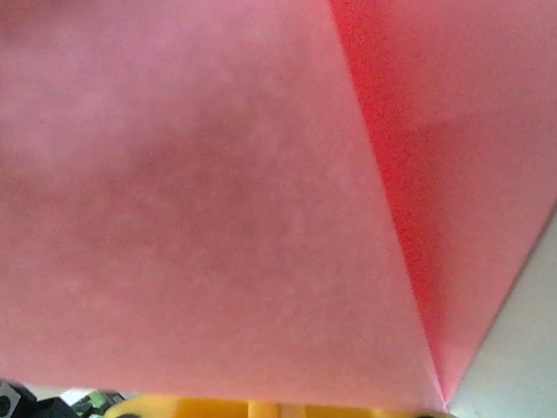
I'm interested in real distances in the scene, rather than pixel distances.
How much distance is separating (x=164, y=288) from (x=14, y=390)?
0.382 ft

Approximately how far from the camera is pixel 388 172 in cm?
6.0

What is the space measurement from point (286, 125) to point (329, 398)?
0.041 meters

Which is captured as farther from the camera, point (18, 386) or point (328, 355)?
point (18, 386)

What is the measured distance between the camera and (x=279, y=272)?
0.192 ft

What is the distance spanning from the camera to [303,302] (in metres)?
0.061

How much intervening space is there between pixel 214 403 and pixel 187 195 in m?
0.038

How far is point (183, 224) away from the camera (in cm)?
5.5

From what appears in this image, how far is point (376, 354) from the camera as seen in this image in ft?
0.212

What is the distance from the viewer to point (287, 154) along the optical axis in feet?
0.176

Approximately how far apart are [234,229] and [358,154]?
0.059 feet

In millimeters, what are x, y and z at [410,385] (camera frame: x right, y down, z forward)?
(20, 26, 67)

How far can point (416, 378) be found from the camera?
0.218 feet

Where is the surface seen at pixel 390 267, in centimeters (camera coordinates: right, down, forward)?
(1.5, 0.8, 6.1)

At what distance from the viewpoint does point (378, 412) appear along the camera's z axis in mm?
66

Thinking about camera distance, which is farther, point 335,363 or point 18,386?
point 18,386

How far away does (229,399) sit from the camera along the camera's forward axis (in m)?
0.070

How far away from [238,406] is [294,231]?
3.2 centimetres

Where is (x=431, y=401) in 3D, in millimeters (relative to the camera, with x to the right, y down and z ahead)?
(23, 29, 68)

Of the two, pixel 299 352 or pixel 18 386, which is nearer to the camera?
pixel 299 352
